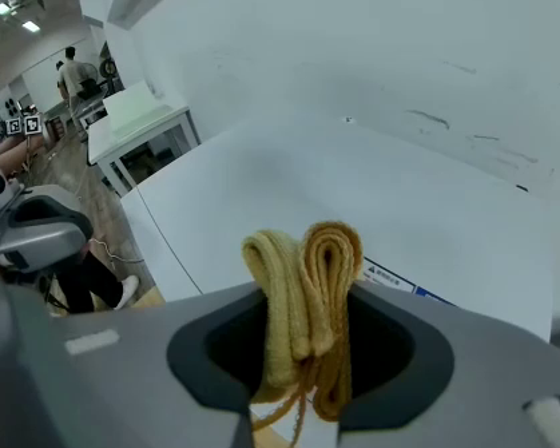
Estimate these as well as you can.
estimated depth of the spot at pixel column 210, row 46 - 53.6 centimetres
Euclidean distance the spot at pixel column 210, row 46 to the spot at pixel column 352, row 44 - 55.9 centimetres
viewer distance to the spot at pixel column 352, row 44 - 25.8 centimetres
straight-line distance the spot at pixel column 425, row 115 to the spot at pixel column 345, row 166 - 22.2 centimetres
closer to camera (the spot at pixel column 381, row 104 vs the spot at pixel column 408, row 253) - the spot at pixel column 408, row 253
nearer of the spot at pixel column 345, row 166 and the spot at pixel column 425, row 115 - the spot at pixel column 345, row 166
